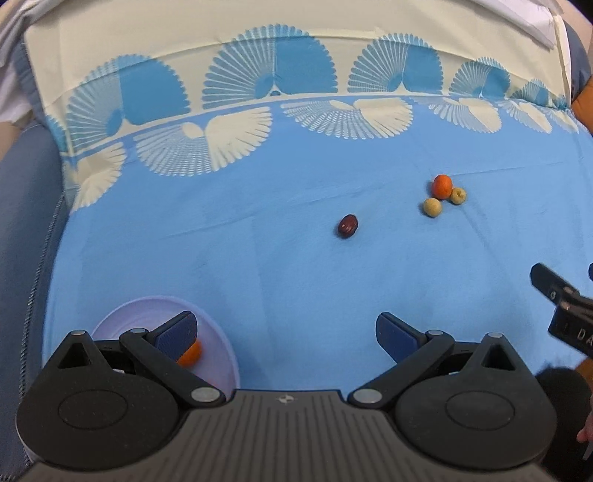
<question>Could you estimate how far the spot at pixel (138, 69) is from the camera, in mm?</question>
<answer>around 375 mm</answer>
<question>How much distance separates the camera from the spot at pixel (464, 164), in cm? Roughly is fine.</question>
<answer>around 40 cm</answer>
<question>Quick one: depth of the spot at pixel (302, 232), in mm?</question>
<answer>around 350 mm</answer>
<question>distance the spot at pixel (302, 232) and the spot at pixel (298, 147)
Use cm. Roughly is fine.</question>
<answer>around 18 cm</answer>
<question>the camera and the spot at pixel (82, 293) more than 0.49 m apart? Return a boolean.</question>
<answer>false</answer>
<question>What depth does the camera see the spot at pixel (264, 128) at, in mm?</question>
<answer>around 474 mm</answer>
